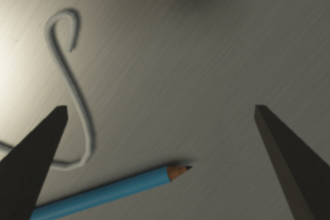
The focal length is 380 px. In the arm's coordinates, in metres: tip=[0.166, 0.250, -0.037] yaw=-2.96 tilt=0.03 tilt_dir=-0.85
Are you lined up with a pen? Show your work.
Pen: pixel (105, 194)
Where the gripper would land: (162, 58)
Gap right in the picture: about -0.032 m
Gap up in the picture: about -0.081 m
Picture right, in the arm's axes = (cos(yaw), sin(yaw)) = (cos(-2.96), sin(-2.96)) = (-0.984, -0.181)
Picture up, in the arm's axes = (-sin(yaw), cos(yaw)) = (0.181, -0.984)
Move = gap right * picture right + gap up * picture up = -0.032 * (-0.984, -0.181) + (-0.081) * (0.181, -0.984) = (0.017, 0.085) m
New position = tip + move = (0.166, 0.250) + (0.017, 0.085) = (0.183, 0.335) m
Length of the move = sqrt(0.017^2 + 0.085^2) = 0.087 m
Lined up (within 0.02 m)? 0.087 >= 0.02, so no
